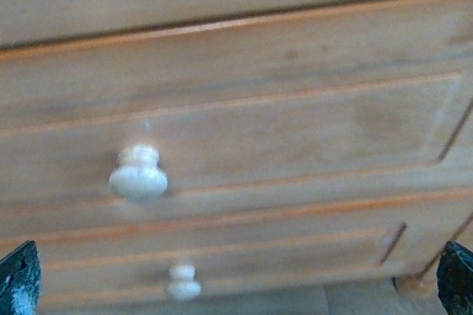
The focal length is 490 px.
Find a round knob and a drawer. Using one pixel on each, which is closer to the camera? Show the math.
Round knob: pixel (136, 180), depth ~ 20.6 cm
Drawer: pixel (284, 247), depth ~ 32.1 cm
Depths: 20.6 < 32.1
Answer: round knob
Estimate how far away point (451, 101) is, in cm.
19.6
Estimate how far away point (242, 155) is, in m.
0.22
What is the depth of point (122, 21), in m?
0.15
